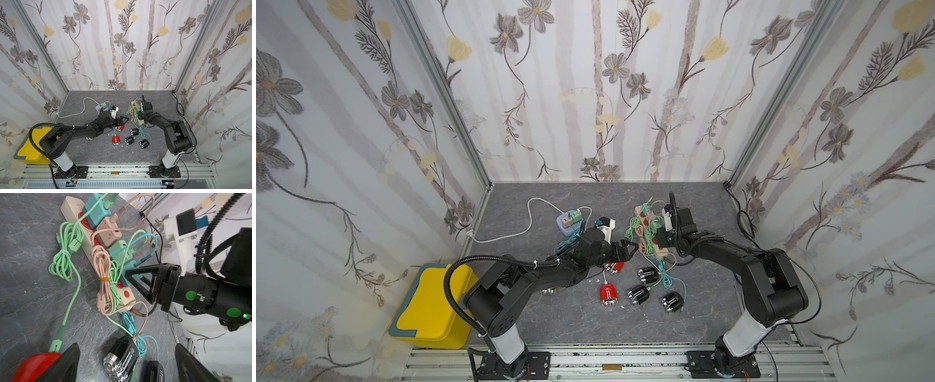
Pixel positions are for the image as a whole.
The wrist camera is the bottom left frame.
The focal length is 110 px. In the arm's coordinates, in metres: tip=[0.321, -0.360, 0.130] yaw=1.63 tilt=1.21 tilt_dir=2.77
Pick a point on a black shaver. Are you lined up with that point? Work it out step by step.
Black shaver: pixel (120, 360)
Going straight down, the gripper lands at: (71, 353)
Offset right in the picture ≈ 0.072 m
Offset up in the picture ≈ -0.008 m
Picture right, in the arm's axes = (cos(yaw), sin(yaw)) = (cos(1.63), sin(1.63)) = (-0.059, 0.998)
Picture up, in the arm's axes = (-sin(yaw), cos(yaw)) = (-0.998, -0.059)
Move = offset right · picture right + offset up · picture up = 0.072 · (-0.059, 0.998) + (-0.008) · (-0.998, -0.059) = (0.004, 0.072) m
Target = tip + move = (0.321, -0.360) + (0.004, 0.072) = (0.325, -0.288) m
Length of the move = √(0.004² + 0.072²) = 0.072 m
Lined up (within 0.02 m)? 0.072 ≥ 0.02, so no
